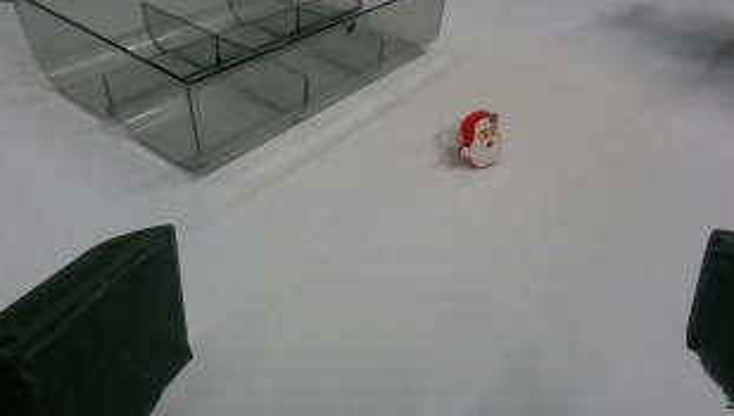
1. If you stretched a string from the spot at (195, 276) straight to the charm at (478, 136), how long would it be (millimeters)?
About 132 mm.
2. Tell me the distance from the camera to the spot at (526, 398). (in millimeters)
About 153 mm.
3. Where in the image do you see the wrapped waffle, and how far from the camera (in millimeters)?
Not visible.
